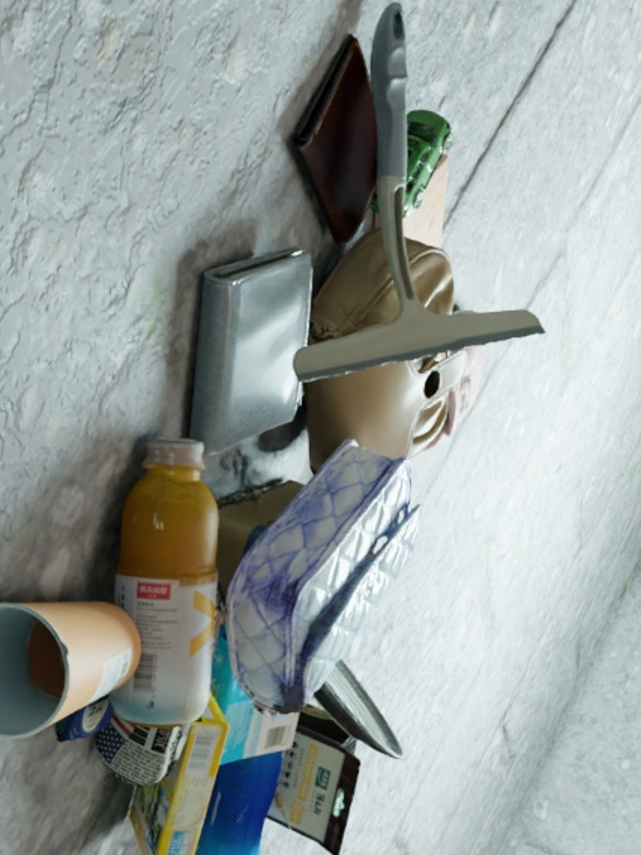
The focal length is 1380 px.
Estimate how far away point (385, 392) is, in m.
1.047
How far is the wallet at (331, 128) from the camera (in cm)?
98.4
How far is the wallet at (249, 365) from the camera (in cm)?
95.1
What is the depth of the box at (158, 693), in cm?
99.1
